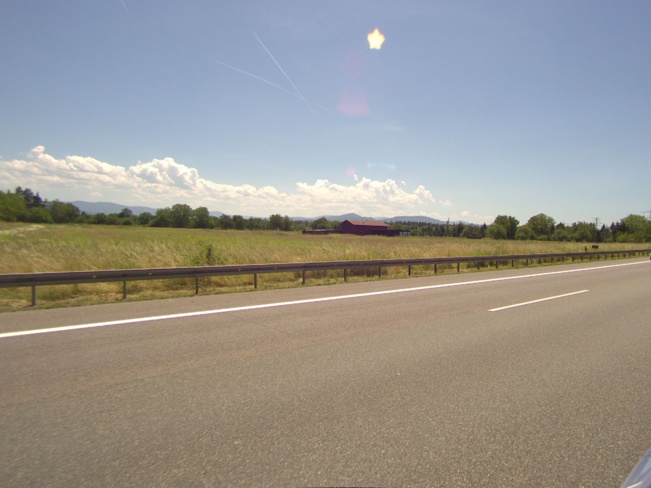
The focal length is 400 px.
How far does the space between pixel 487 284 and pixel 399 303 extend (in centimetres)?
553

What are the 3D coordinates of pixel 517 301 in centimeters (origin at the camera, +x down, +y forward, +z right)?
(136, 963, 468)

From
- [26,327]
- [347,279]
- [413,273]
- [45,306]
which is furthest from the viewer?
[413,273]

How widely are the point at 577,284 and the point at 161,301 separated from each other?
1315cm

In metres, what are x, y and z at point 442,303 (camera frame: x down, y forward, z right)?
(1.39, 9.78, 2.89)

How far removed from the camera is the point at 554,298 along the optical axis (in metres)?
10.2

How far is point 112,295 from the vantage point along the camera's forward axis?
39.2 ft

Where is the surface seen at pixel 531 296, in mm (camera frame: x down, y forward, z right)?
(1373, 10753, 5632)

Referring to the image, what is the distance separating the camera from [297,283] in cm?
1434

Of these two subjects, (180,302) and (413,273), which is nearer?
(180,302)

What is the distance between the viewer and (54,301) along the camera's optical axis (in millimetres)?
10352

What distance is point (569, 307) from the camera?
354 inches

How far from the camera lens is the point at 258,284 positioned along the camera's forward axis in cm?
1439

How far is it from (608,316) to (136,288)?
41.6 ft

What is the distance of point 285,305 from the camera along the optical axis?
9637 mm

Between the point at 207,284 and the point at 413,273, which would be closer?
the point at 207,284

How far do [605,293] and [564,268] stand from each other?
1213cm

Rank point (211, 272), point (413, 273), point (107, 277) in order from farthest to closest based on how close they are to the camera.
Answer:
point (413, 273) → point (211, 272) → point (107, 277)

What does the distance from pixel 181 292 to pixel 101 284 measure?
2517 mm

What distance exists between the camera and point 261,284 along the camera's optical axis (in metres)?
14.3

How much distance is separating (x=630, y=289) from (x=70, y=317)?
14878 mm

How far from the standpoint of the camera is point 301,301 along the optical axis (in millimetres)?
10318

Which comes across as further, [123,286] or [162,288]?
[162,288]
